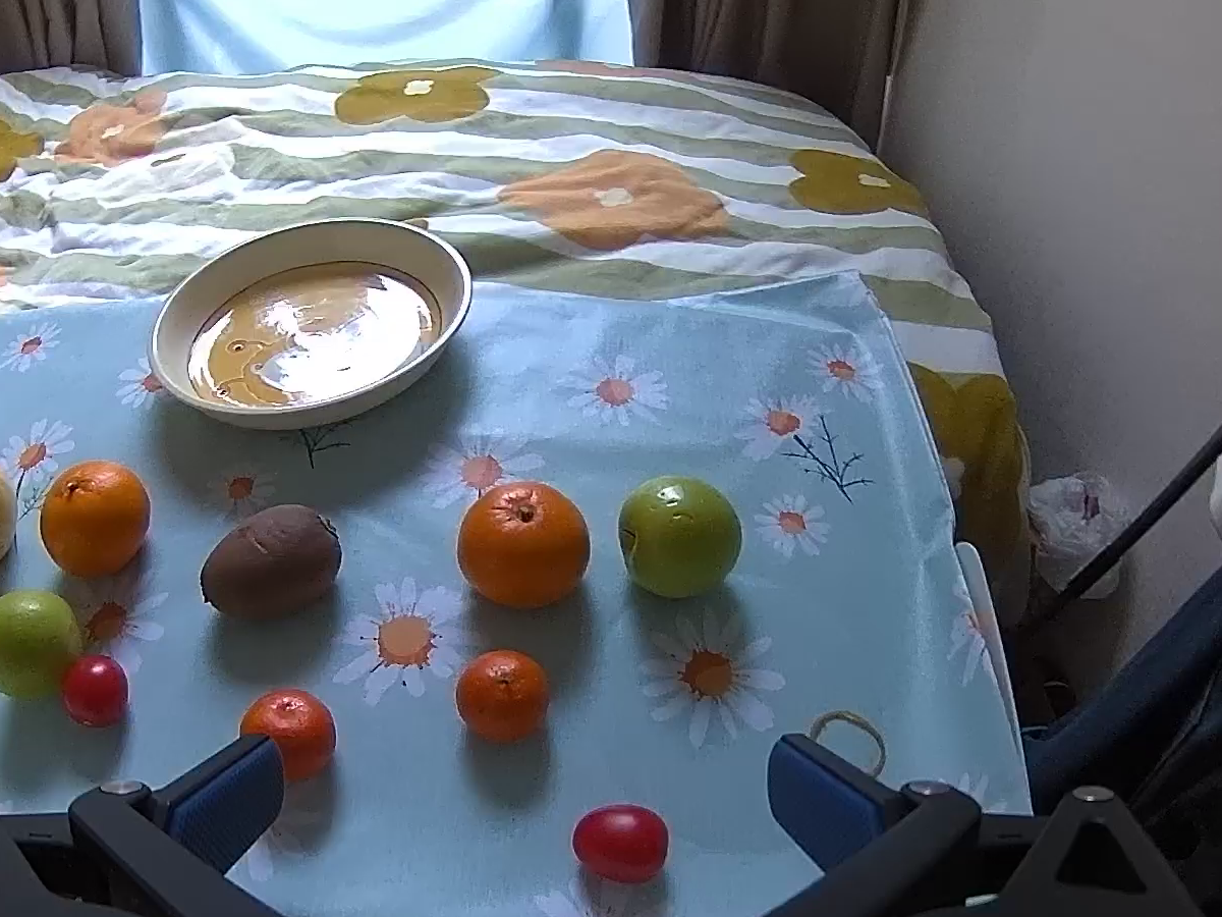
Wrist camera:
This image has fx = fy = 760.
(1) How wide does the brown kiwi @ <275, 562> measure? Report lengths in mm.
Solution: approximately 46 millimeters
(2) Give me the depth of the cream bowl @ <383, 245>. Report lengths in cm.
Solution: approximately 47.9 centimeters
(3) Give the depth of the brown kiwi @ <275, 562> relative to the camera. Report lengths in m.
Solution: approximately 0.318 meters
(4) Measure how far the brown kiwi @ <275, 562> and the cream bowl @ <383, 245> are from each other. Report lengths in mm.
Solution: approximately 269 millimeters
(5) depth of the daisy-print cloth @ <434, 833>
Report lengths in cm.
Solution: approximately 28.3 centimeters
